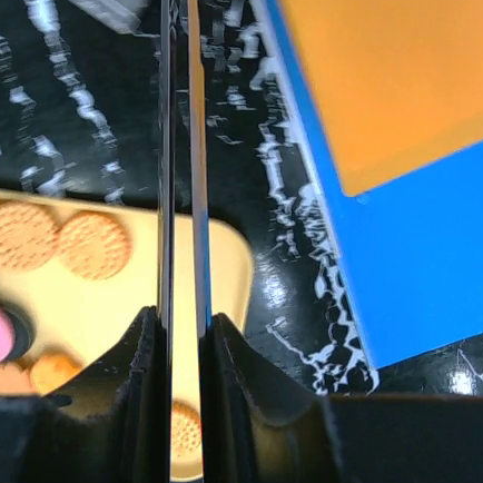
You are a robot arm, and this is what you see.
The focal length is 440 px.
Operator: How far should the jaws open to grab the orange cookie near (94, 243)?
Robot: 0.047 m.
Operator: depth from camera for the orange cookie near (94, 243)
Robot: 0.285 m.
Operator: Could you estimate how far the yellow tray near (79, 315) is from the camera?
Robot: 0.317 m.
